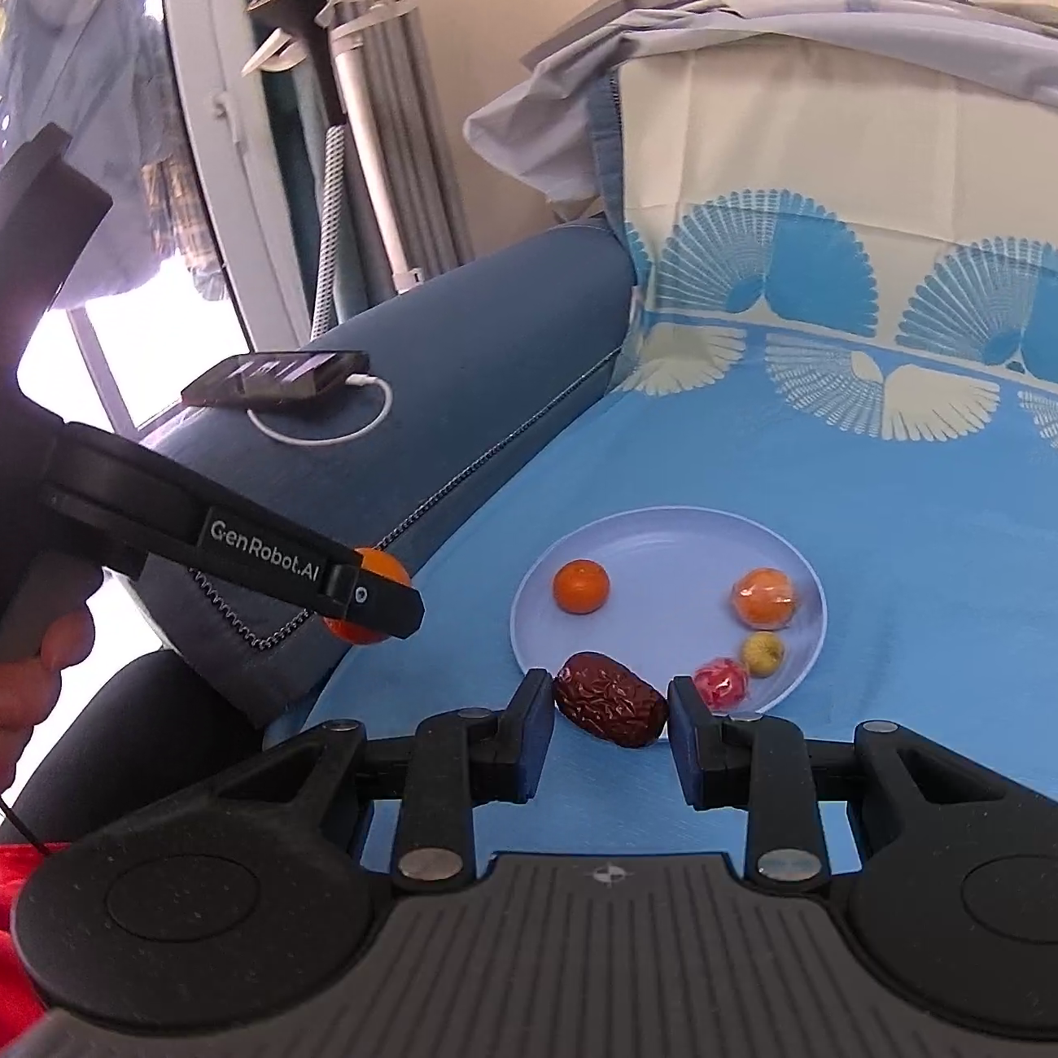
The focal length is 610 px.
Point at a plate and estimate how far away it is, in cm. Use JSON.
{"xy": [666, 530], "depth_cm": 45.5}
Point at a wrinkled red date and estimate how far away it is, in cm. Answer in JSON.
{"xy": [611, 705], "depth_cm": 13.7}
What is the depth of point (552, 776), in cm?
32.1
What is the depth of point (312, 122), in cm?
68.5
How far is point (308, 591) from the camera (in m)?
0.141
